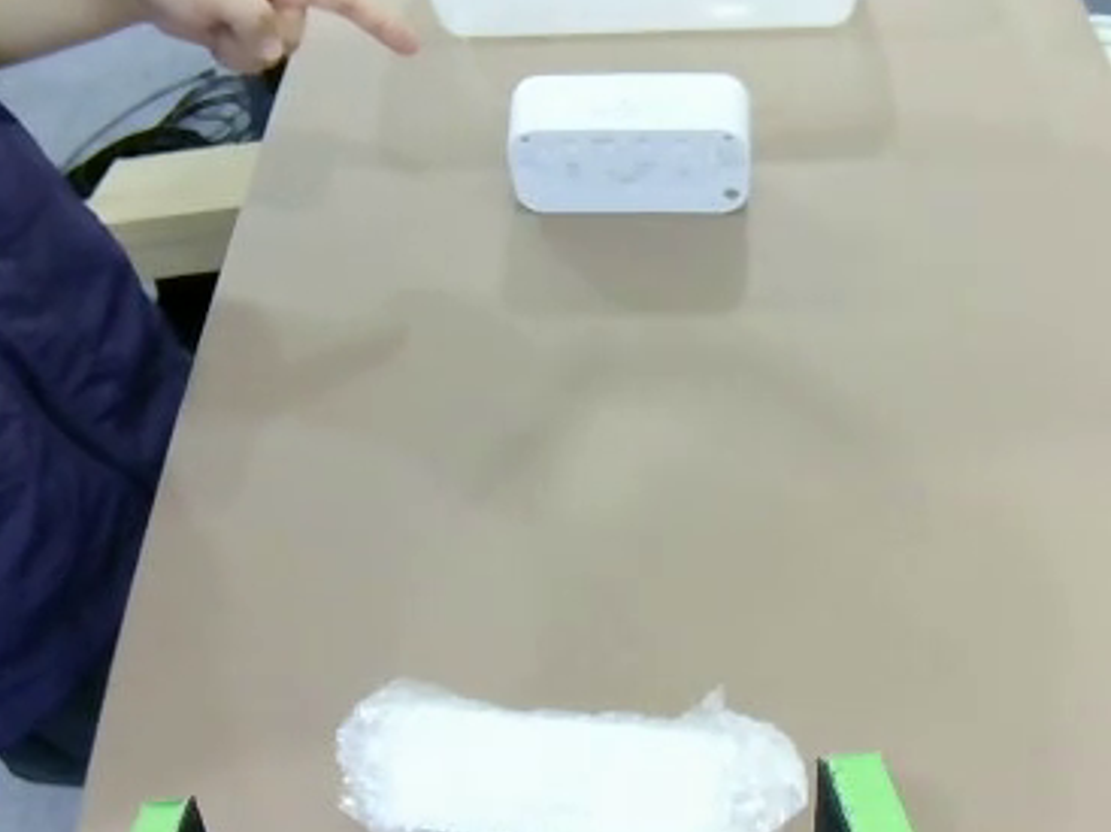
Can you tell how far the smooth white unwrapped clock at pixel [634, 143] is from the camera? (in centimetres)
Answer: 57.9 centimetres
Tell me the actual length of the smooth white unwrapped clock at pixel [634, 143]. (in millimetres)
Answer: 134 millimetres
